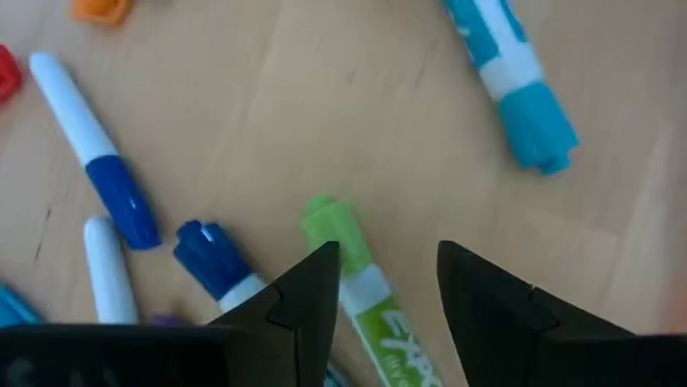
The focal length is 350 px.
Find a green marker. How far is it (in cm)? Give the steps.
Position in the image: (402, 361)
Endpoints: (344, 309), (389, 286)
Size in pixels = sqrt((389 - 344)^2 + (309 - 286)^2) = 51 px
True size ≈ 1.6 cm
Depth = focal length * true size / size in pixels = 350 * 1.6 / 51 = 11.0 cm
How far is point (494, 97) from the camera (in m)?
0.113
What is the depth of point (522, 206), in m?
0.120
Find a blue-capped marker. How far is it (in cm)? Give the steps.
Position in the image: (101, 161)
Endpoints: (40, 52), (150, 247)
Size in pixels = sqrt((150 - 40)^2 + (247 - 52)^2) = 224 px
True size ≈ 8.5 cm
Depth = focal length * true size / size in pixels = 350 * 8.5 / 224 = 13.3 cm
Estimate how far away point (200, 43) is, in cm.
13.1
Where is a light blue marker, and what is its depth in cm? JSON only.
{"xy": [540, 132], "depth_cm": 10.6}
